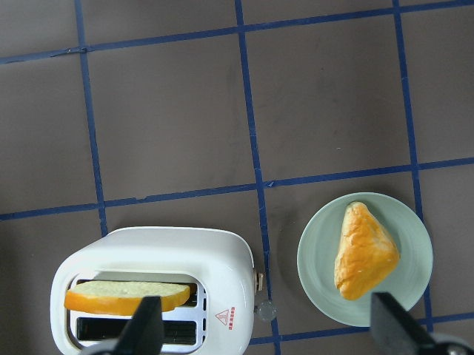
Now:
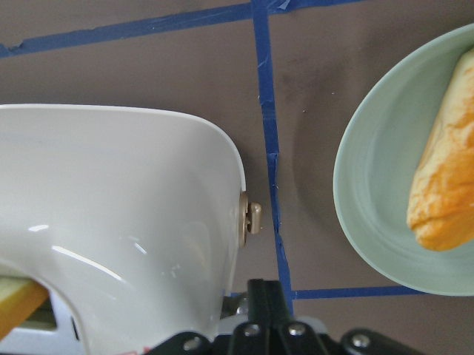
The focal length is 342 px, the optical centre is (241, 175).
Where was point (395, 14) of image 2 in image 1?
[317, 189]
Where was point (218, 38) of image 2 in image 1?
[241, 197]
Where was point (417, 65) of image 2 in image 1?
[328, 210]
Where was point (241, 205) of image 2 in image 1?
[254, 274]
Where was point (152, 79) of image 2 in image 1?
[208, 215]
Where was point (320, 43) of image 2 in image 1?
[286, 200]
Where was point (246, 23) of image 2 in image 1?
[253, 191]
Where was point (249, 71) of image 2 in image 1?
[255, 211]
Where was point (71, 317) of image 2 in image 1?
[204, 298]
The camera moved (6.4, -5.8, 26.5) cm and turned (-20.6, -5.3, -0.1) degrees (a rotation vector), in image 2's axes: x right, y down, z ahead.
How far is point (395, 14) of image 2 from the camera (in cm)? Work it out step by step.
In image 1: (317, 189)
Lens distortion: small
Corrected for the turn = (317, 189) rotated by (20.6, 5.3, 0.1) degrees = (356, 61)
Shift in y = 61 - 14 = 47 px
Pixels from centre = 61 - 175 = -114 px
Depth = (focal length * move down - pixels from centre * move ahead) / shift = (342 * (-5.8) - (-114) * 26.5) / 47 = (-1983.6 - (-3021)) / 47 = 1037.4 / 47 = 22.1 cm
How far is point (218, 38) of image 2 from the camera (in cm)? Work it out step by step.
In image 1: (241, 197)
Lens distortion: small
Corrected for the turn = (241, 197) rotated by (20.6, 5.3, 0.1) degrees = (274, 71)
Shift in x = 274 - 218 = 56 px
Pixels from centre = 274 - 241 = 33 px
Depth = (focal length * move right - pixels from centre * move ahead) / shift = (342 * 6.4 - 33 * 26.5) / 56 = (2188.8 - 874.5) / 56 = 1314.3 / 56 = 23.5 cm
